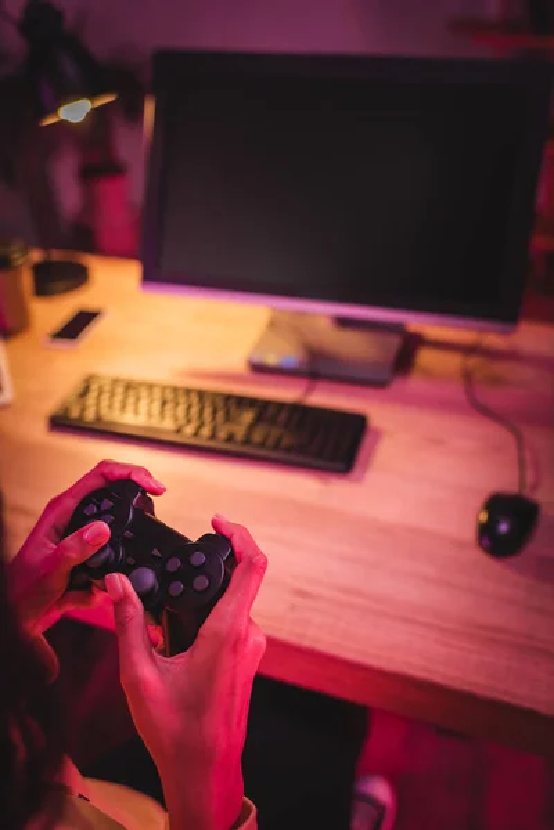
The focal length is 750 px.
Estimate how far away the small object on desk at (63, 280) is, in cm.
144.0
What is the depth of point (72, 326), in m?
1.28
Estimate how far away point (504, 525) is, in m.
0.83
